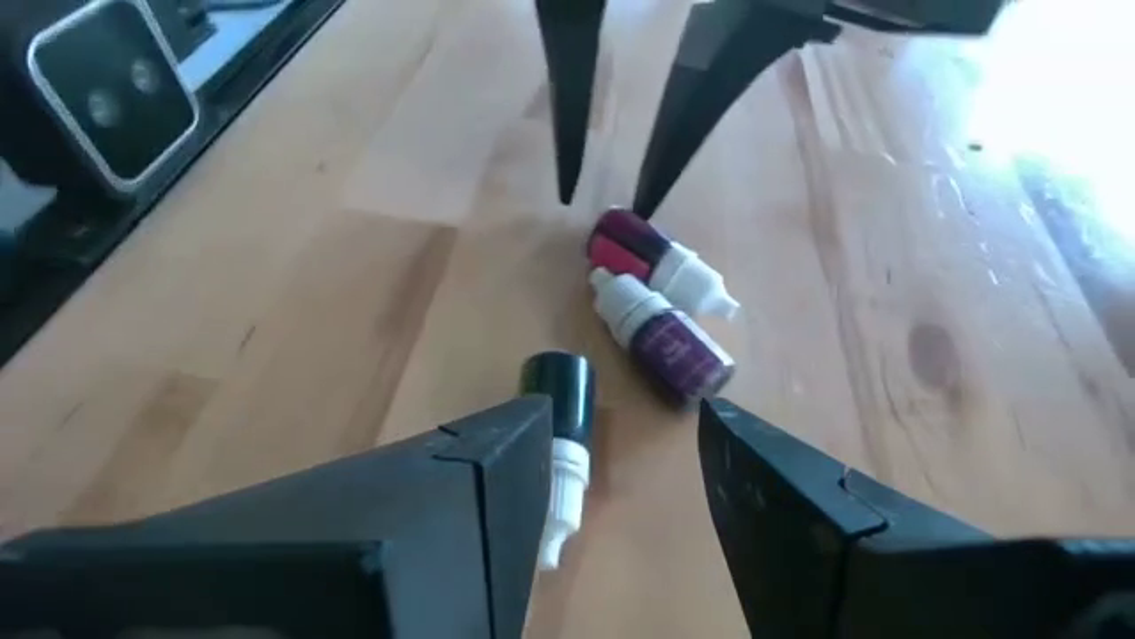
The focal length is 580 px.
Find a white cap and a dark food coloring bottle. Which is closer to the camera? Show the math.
White cap: pixel (570, 453), depth: about 13.0 cm
Dark food coloring bottle: pixel (657, 331), depth: about 15.3 cm
Depths: 13.0 < 15.3
Answer: white cap
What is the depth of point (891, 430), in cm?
16.1
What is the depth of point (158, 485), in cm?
12.9
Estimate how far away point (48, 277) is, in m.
0.158
